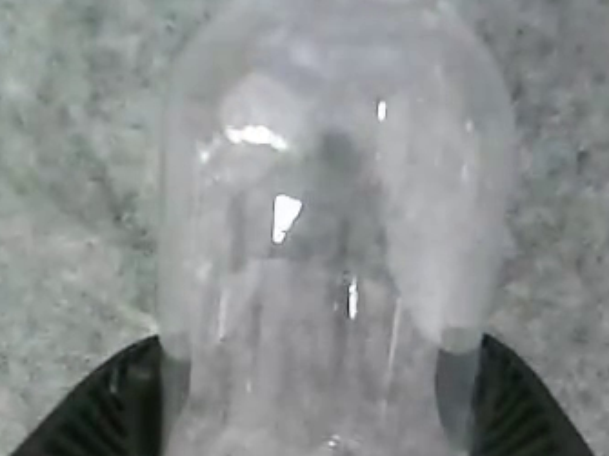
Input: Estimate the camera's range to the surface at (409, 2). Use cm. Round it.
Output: That's 11 centimetres.
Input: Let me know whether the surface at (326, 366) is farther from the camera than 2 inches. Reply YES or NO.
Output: YES
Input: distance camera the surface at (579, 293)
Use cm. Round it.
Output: It's about 14 centimetres away.
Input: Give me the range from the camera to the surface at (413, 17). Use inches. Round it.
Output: Close to 4 inches.
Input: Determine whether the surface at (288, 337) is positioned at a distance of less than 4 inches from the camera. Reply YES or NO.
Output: NO
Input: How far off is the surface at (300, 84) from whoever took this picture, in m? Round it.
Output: Maybe 0.12 metres.
